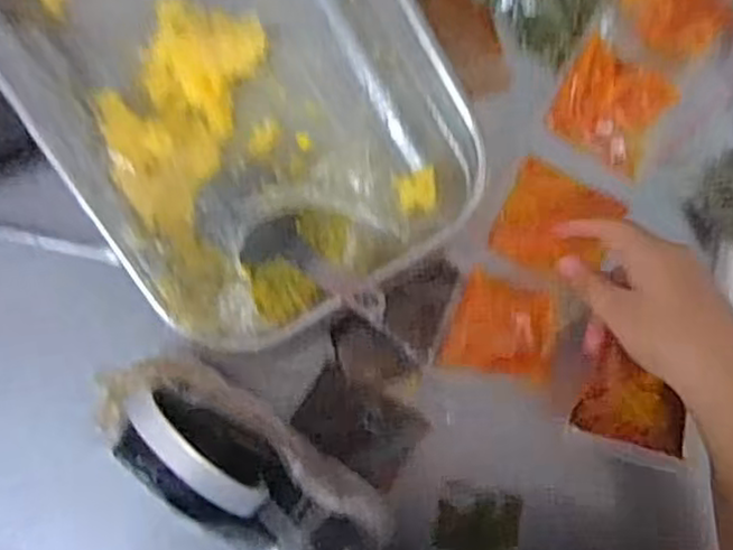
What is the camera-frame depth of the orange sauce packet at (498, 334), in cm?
50.2
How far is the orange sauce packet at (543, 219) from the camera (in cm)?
51.7
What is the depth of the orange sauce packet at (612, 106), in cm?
51.4
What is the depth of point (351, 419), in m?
0.506
